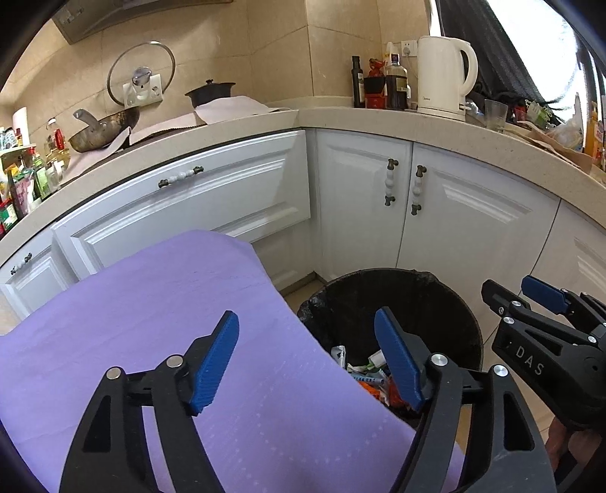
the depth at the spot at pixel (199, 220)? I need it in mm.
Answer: 566 millimetres from the camera.
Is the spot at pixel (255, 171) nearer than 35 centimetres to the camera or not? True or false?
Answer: False.
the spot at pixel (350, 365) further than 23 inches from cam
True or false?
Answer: False.
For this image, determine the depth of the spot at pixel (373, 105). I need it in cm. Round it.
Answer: Its depth is about 78 centimetres.
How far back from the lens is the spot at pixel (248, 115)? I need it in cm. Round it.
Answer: I'd estimate 60 centimetres.
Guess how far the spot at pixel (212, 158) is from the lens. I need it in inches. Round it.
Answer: Approximately 20 inches.
